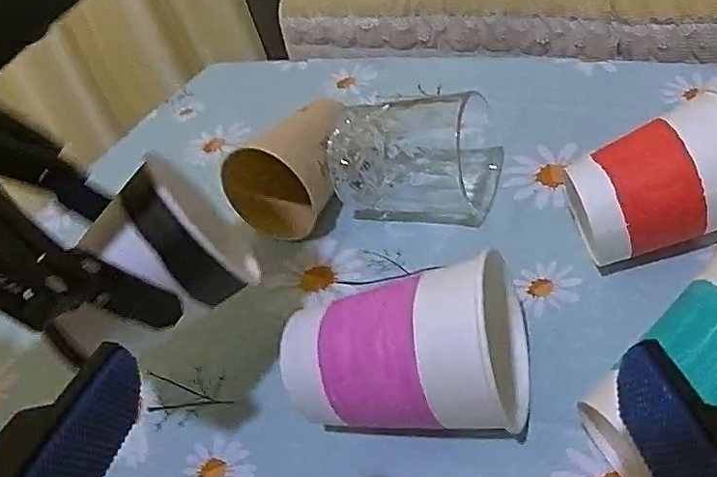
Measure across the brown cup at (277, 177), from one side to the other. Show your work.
True size ≈ 7.8 cm
Opposite edges: (271, 235), (284, 119)
Apparent size = sqrt((284 - 271)^2 + (235 - 119)^2) = 117 px
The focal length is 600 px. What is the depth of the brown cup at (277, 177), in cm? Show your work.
Distance = focal length * true size / apparent size = 600 * 7.8 / 117 = 40.0 cm
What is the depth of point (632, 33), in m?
0.68
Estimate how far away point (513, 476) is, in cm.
21.5
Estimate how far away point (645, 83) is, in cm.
40.2
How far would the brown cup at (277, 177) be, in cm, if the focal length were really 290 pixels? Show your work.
Distance = focal length * true size / apparent size = 290 * 7.8 / 117 = 19.3 cm
